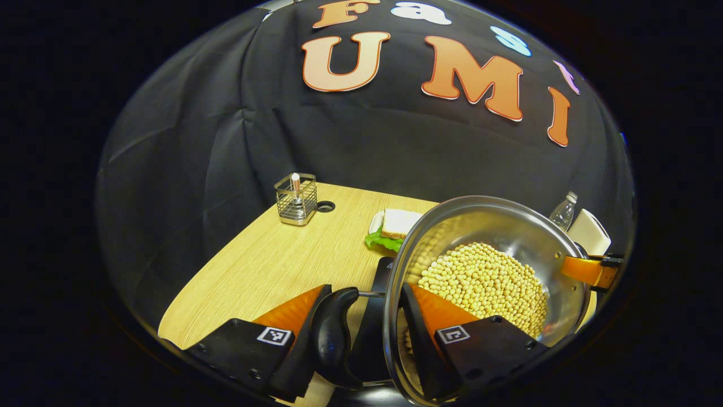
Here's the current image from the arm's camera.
I'd like the distance from the camera to point (484, 185). (Unit: cm) -> Roughly 49.8 centimeters.
I'd like the distance from the camera to point (427, 91). (Unit: cm) -> Roughly 38.5 centimeters.
I'd like the distance from the camera to point (411, 177). (Unit: cm) -> Roughly 56.7 centimeters.
I'd like the distance from the camera to point (468, 260). (Unit: cm) -> Roughly 18.2 centimeters.
I'd like the distance from the camera to point (382, 175). (Unit: cm) -> Roughly 59.5 centimeters.
I'd like the distance from the camera to point (443, 185). (Unit: cm) -> Roughly 54.8 centimeters.
